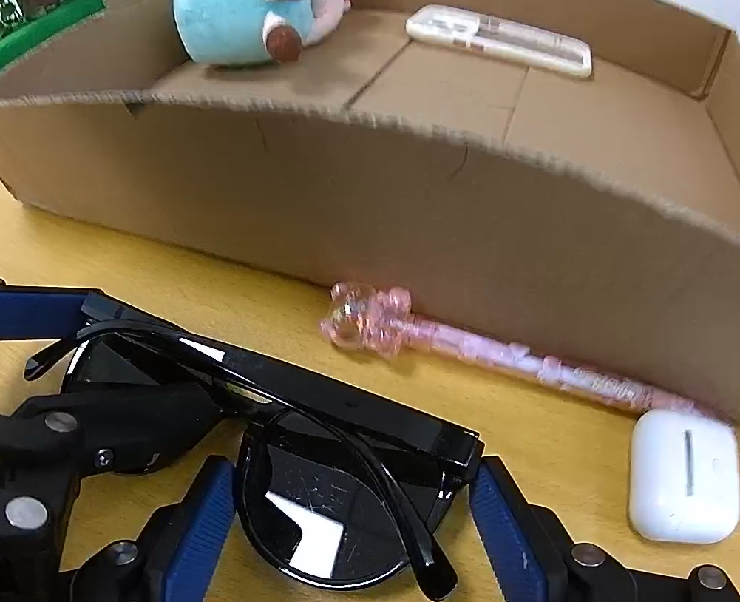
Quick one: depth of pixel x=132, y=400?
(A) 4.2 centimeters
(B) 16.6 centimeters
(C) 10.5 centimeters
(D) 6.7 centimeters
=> C
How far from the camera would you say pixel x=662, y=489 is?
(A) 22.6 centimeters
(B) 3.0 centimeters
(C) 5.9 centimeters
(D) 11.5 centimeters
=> D
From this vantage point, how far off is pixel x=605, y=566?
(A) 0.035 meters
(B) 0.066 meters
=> B
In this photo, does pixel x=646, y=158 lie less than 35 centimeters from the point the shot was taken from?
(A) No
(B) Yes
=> B
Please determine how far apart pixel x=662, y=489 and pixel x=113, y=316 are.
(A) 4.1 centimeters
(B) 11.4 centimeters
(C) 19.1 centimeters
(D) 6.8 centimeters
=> C
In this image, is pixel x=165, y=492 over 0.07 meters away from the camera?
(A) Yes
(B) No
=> A
